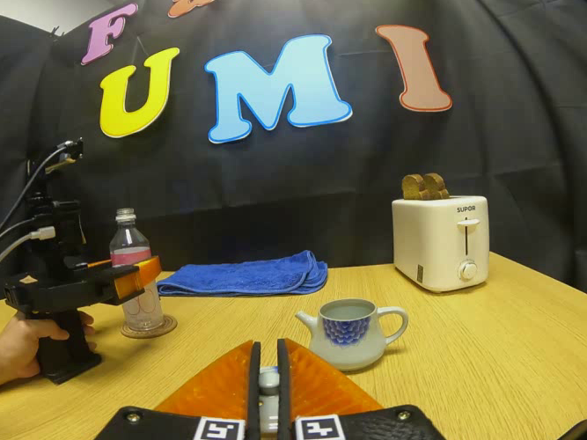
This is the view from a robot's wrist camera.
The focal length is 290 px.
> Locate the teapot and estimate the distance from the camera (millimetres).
<352, 332>, 236mm
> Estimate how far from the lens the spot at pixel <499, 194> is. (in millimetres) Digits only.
574
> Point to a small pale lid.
<269, 401>
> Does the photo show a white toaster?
yes
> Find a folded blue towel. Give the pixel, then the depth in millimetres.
<251, 275>, 568mm
